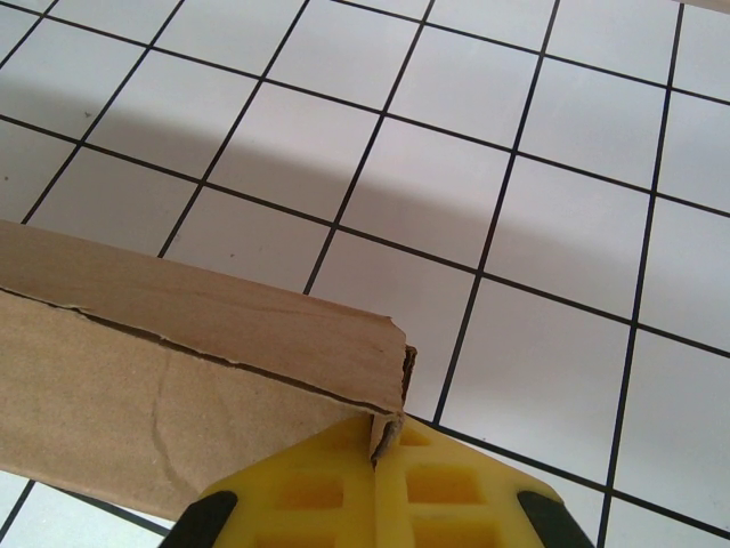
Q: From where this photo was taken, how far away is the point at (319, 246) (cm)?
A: roughly 29.7 cm
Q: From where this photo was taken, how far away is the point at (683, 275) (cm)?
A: roughly 29.0 cm
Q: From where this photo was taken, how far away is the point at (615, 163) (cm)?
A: roughly 32.0 cm
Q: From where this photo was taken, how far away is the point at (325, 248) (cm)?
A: roughly 29.6 cm
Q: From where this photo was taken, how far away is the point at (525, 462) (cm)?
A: roughly 24.9 cm
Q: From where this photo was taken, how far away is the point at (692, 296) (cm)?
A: roughly 28.4 cm
